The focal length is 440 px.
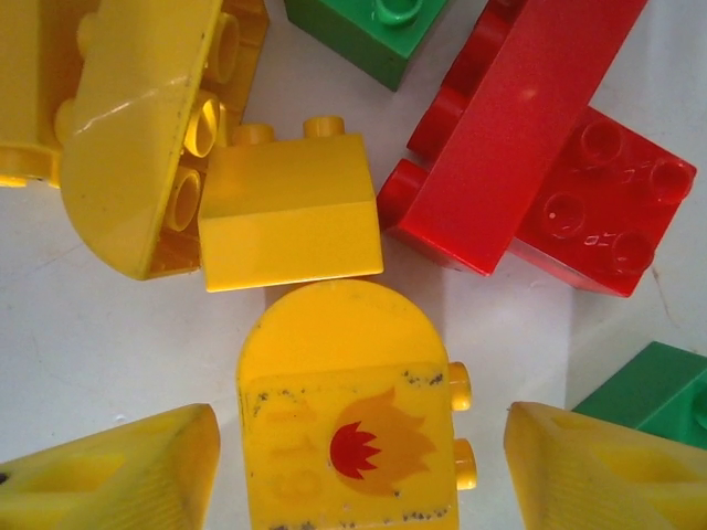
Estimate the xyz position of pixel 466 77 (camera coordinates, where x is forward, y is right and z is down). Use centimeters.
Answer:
(8.4, 2.2, -3.6)

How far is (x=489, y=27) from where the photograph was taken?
3.11 inches

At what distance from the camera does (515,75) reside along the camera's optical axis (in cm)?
7.6

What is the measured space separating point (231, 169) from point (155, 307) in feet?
0.15

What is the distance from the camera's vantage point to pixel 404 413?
0.08 meters

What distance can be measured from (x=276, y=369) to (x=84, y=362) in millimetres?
61

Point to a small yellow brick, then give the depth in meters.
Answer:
(289, 210), 0.076 meters

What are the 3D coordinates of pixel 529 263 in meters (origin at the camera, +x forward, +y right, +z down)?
(0.109, 0.044, 0.000)

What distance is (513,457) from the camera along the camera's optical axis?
0.297 feet

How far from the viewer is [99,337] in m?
0.11

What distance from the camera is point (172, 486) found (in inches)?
2.91

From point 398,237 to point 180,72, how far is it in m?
0.05

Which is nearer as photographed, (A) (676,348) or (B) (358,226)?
(B) (358,226)

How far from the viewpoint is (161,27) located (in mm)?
73

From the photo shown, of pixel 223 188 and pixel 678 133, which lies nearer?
pixel 223 188

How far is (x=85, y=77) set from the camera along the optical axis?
0.240ft

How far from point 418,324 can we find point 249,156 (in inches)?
1.82
